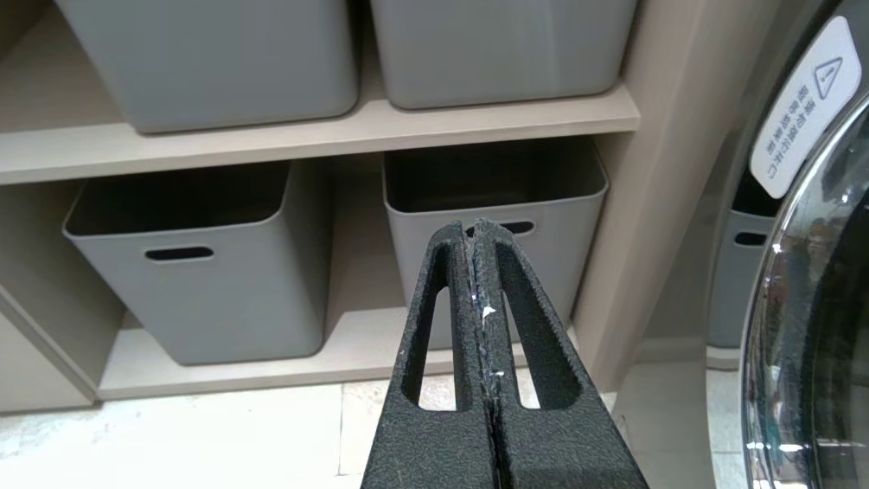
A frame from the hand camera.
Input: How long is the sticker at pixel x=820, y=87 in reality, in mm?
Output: 94 mm
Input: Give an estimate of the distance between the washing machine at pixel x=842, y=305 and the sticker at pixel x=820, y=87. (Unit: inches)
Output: 5.2 in
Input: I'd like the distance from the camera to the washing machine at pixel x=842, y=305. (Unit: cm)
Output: 33.0 cm
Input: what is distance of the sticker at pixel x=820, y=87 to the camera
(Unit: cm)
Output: 29.5 cm
